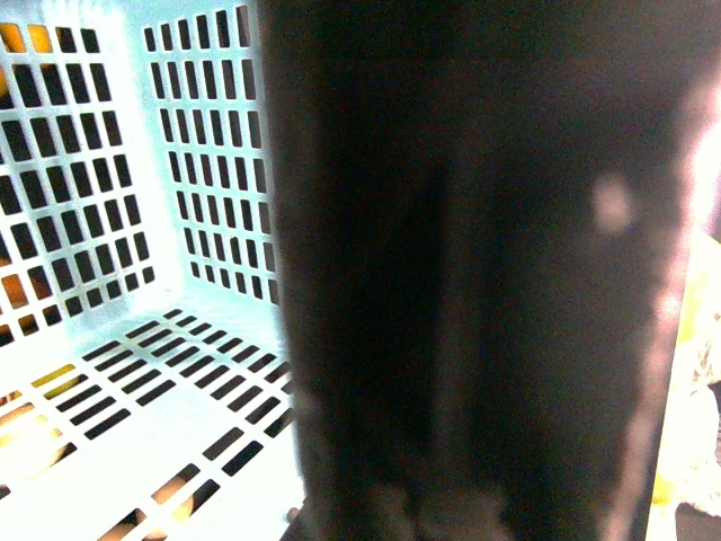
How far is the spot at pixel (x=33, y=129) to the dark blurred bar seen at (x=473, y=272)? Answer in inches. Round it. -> approx. 11 inches
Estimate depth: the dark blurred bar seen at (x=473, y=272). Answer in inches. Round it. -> approx. 4 inches
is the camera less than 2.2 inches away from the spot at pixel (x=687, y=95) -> no
